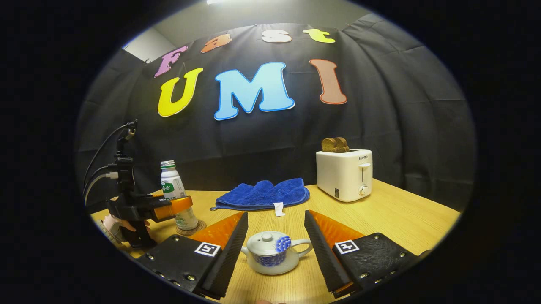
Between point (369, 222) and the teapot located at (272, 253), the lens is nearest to the teapot located at (272, 253).
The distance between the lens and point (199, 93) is 586mm.
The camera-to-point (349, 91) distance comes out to 593mm.
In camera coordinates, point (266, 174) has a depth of 604mm.
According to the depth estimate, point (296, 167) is 603mm from the camera.
